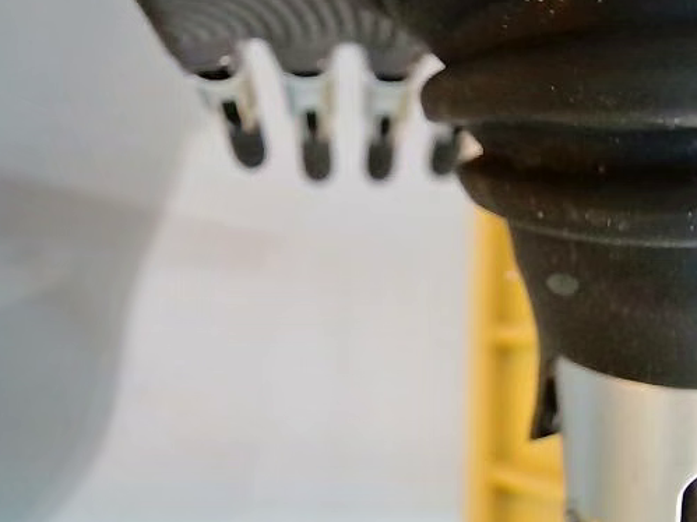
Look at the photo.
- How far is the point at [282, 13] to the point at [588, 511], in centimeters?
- approximately 10.9 centimeters
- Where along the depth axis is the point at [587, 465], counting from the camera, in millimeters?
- approximately 70 millimeters
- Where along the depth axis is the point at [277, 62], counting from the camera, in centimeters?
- approximately 11.5 centimeters
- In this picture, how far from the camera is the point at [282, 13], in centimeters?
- approximately 8.9 centimeters
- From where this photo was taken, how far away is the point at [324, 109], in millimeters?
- approximately 149 millimeters
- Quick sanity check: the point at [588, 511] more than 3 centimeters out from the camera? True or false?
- true
